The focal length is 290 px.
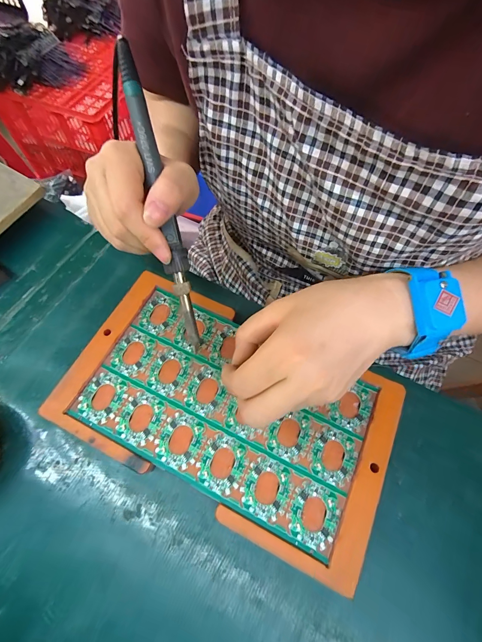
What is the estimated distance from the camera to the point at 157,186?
7.24 inches

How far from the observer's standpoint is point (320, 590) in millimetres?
182

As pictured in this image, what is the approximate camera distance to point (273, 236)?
0.828 feet

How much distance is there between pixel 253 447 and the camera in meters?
0.210

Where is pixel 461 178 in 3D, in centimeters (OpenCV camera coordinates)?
(10.5, -6.8, 13.8)

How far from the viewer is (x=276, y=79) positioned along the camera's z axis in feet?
0.526

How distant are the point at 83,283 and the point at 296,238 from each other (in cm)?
20.1

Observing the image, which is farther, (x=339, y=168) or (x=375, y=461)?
(x=375, y=461)

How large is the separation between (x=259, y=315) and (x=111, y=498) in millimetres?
165

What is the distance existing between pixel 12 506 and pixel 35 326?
136mm

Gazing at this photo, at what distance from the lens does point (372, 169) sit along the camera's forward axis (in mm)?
159

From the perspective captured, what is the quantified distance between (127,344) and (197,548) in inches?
6.08

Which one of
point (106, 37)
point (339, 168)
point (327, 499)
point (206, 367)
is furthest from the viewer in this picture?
point (106, 37)

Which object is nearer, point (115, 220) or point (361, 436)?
point (115, 220)

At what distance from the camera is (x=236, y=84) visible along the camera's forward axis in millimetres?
180

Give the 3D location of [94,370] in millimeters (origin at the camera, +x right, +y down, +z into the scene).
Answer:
(-115, 39, 228)

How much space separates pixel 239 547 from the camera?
0.194 m

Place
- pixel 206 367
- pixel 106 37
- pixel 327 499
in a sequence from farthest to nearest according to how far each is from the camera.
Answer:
pixel 106 37
pixel 206 367
pixel 327 499

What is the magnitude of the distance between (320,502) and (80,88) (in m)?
1.316

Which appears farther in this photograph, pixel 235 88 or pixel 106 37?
pixel 106 37

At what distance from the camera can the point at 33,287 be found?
0.272 meters

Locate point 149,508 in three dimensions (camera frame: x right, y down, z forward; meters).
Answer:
(-0.064, 0.130, 0.202)

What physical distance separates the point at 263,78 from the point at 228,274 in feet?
0.727
